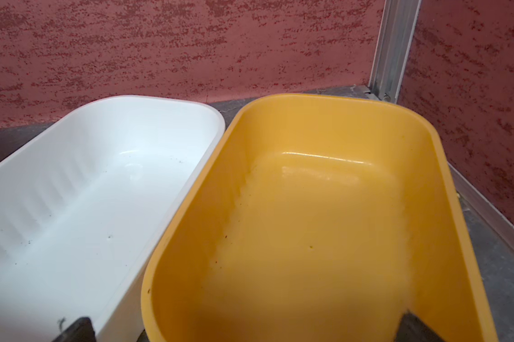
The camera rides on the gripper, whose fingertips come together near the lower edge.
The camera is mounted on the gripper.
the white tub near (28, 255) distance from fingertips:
239mm
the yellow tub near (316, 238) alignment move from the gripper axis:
Right 64mm / down 75mm
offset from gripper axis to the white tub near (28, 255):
Left 173mm / down 93mm
